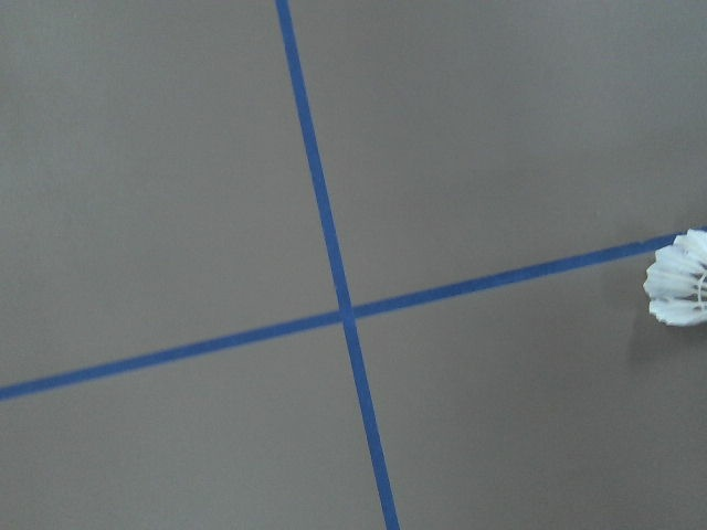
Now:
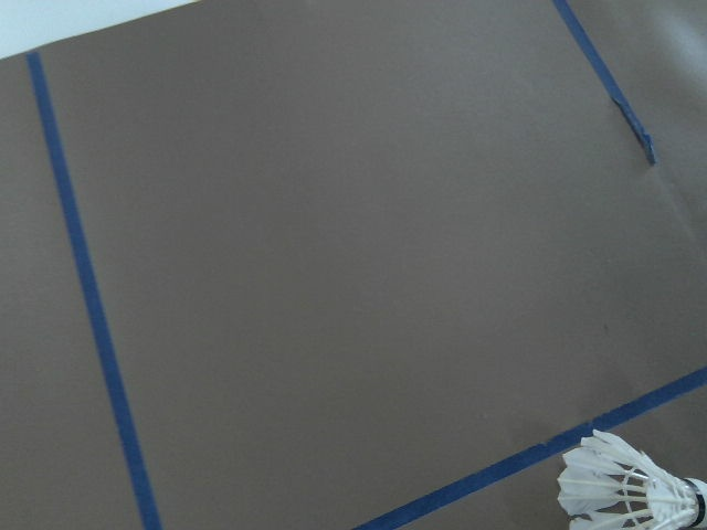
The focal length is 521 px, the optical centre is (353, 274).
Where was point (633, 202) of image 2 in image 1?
out of view
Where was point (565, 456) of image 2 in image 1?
[657, 252]
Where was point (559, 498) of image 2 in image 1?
[644, 284]
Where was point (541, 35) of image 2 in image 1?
out of view
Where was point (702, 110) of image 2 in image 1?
out of view
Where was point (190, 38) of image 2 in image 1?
out of view
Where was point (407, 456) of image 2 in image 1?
[535, 235]
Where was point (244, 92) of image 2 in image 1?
out of view
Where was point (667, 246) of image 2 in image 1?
out of view
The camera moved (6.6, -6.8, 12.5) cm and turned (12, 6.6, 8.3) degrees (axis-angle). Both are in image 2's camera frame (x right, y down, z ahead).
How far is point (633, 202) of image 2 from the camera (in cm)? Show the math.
Match in image 1: out of view, so can't triangulate
Depth by eye ≈ 37.0 cm
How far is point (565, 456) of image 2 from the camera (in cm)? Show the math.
Match in image 1: (657, 252)
Lens distortion: small
Corrected for the turn = (657, 252) rotated by (-12, -6.6, -8.3) degrees = (584, 322)
Disparity in y = 322 - 456 = -134 px
Pixels from centre = 322 - 274 = 48 px
Depth = (focal length × move down - pixels from centre × move ahead) / disparity = (521 × (-6.8) - 48 × 12.5) / (-134) = (-3542.8 - 600) / (-134) = -4142.8 / (-134) = 30.9 cm
